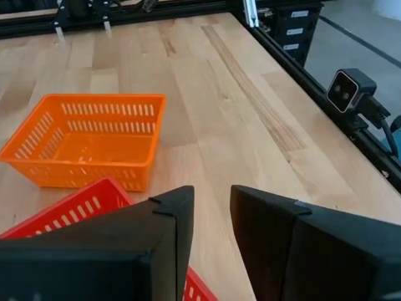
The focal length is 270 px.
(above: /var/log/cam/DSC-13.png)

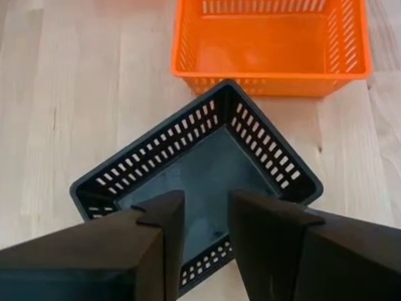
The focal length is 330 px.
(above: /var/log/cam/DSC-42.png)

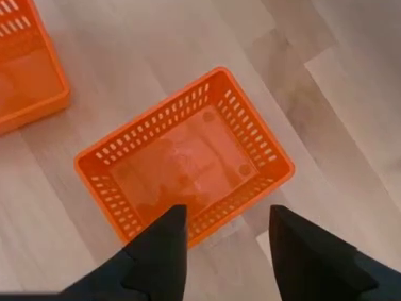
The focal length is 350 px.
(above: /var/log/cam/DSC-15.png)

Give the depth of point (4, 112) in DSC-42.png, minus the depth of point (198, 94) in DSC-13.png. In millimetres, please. -108 millimeters
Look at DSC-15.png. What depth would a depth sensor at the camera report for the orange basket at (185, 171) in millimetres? approx. 342 millimeters
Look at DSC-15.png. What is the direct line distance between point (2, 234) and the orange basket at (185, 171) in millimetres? approx. 185 millimeters
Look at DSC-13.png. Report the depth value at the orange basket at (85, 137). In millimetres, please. approx. 358 millimeters
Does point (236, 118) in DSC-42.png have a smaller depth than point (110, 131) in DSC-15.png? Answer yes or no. yes
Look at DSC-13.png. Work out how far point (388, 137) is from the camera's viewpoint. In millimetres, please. approx. 333 millimeters
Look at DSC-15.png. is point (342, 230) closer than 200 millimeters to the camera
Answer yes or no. no
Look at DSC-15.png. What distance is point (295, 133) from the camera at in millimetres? approx. 354 millimeters
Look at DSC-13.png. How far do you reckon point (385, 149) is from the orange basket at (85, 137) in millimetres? approx. 382 millimeters
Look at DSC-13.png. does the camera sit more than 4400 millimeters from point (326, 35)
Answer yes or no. no
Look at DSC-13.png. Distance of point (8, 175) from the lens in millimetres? approx. 307 millimeters
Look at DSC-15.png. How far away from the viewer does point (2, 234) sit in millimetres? approx. 325 millimeters
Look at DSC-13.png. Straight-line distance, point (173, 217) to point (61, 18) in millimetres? approx. 705 millimeters
